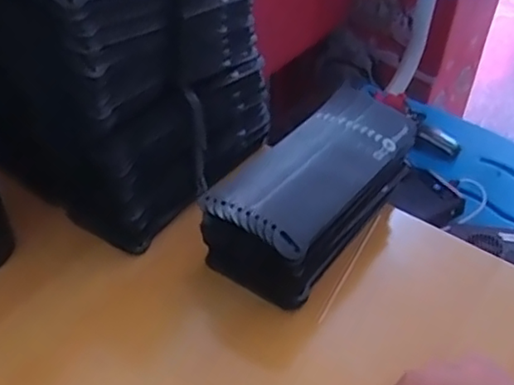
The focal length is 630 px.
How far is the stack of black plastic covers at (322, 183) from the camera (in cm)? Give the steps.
Edges: (376, 99), (229, 279)
Actual size ≈ 20.6 cm
Apparent size = √((376 - 229)² + (279 - 99)²) = 232 px
Depth = focal length × actual size / apparent size = 630 × 20.6 / 232 = 55.9 cm
